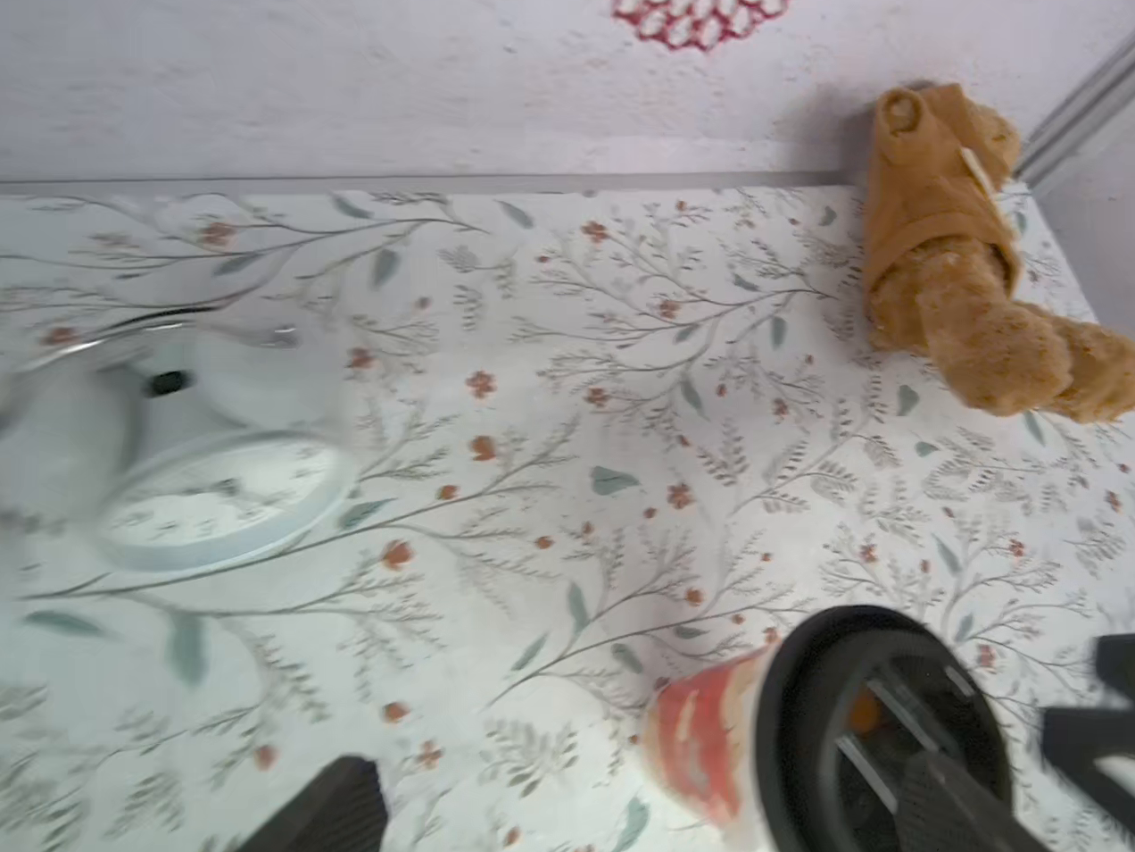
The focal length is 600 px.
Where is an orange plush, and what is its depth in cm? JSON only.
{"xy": [1020, 359], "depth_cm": 36.0}
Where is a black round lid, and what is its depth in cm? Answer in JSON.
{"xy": [871, 694], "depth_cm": 17.6}
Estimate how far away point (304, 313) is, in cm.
34.4
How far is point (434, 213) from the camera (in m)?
0.39
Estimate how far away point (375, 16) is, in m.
0.35
